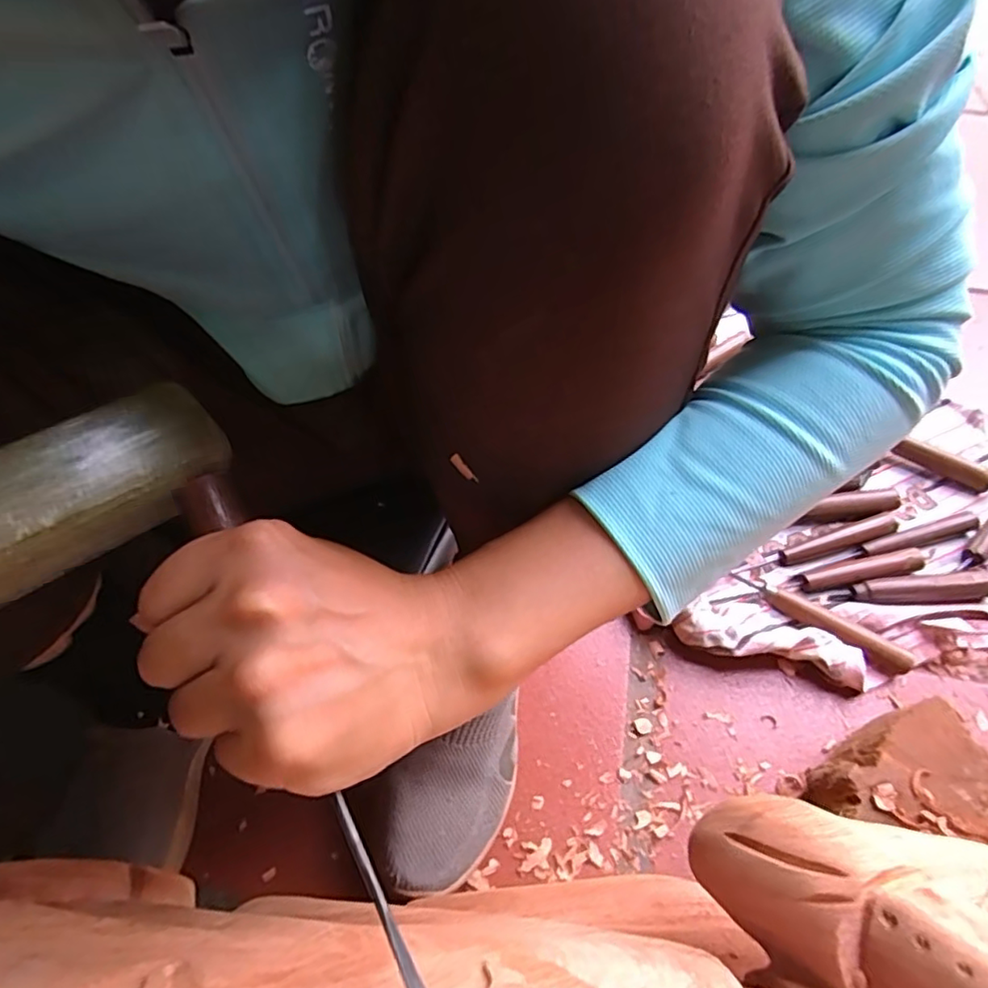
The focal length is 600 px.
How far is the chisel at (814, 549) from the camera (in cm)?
52.2
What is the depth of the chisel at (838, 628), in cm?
47.6
